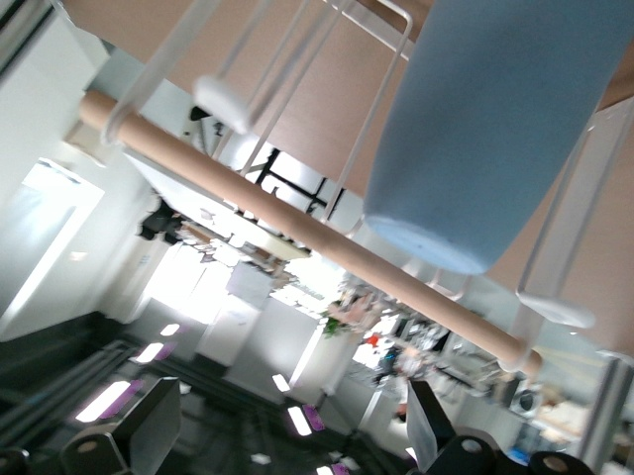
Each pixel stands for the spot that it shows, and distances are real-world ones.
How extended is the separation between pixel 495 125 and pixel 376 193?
45mm

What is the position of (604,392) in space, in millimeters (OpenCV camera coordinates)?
(539, 285, 721)

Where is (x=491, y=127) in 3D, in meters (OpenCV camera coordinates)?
(0.057, -0.038, 0.127)

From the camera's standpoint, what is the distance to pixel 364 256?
0.181 m

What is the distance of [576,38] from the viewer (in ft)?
0.424

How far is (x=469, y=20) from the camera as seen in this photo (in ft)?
0.448

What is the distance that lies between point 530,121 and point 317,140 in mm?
382

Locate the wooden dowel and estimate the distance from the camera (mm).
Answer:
(298, 223), 174 mm

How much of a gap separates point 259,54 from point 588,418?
0.849m

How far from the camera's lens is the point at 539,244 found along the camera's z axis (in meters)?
0.183

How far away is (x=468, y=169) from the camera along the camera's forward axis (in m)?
0.127

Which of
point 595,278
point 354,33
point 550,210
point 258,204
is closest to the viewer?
point 258,204

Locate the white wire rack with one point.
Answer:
[372,116]

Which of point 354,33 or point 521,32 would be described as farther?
point 354,33

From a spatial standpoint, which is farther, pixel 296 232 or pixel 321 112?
pixel 321 112

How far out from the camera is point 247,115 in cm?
12.7

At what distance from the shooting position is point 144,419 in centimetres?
12.0

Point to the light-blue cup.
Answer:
[495,139]

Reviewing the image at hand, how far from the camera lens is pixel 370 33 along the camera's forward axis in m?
0.272

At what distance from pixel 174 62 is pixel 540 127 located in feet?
0.499
